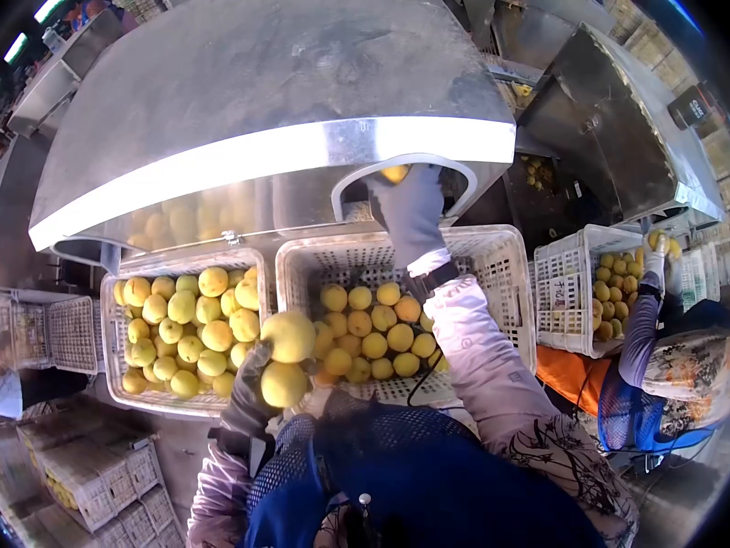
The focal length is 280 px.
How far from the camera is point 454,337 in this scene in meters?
0.347

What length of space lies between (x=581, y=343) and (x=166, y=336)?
1.045 metres

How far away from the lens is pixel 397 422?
0.283 metres

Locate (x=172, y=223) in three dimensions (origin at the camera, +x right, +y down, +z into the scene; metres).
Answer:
(-0.475, -0.131, 0.569)

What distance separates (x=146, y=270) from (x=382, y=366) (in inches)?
26.19

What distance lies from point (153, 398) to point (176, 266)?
364mm

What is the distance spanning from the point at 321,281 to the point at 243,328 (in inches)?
12.24

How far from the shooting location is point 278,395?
0.334 meters

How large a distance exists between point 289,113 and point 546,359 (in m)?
0.873

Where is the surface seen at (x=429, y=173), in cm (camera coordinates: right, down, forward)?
(8.9, -13.7, 36.1)

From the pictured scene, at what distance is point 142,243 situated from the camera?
22.08 inches

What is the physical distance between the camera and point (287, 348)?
13.14 inches

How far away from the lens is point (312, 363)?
366 mm

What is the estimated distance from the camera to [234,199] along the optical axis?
1.944ft

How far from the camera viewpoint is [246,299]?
0.564 meters

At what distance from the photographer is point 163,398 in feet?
1.737

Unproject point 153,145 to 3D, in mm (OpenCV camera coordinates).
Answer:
(-258, -163, 246)

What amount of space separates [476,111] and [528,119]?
2.963ft
